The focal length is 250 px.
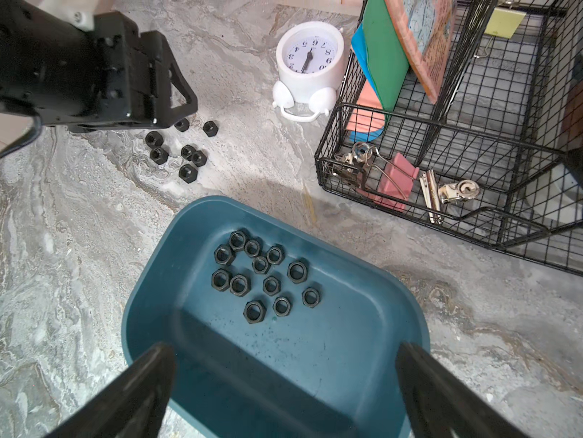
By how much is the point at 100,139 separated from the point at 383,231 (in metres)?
0.43

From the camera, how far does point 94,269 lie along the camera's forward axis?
0.32m

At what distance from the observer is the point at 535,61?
300 mm

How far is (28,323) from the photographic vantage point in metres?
0.31

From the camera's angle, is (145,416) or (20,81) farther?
(20,81)

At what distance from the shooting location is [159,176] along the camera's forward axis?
13.43 inches

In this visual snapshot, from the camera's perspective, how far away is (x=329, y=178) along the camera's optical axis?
30.1 centimetres

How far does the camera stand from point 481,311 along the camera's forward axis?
23.9 centimetres

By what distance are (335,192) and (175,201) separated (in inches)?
8.32

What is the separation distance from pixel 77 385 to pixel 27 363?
79 millimetres

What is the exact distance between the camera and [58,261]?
0.33m

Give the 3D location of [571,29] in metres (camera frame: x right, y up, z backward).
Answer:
(0.309, 0.194, -0.273)

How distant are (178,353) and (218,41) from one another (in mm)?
430

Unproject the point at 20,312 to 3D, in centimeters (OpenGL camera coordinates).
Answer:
(-35.3, -11.4, -31.4)

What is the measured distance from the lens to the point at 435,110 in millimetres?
293

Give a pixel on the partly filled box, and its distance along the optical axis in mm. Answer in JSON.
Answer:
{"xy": [311, 360], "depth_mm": 246}

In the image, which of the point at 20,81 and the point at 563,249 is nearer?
the point at 20,81

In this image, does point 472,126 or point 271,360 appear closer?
point 271,360
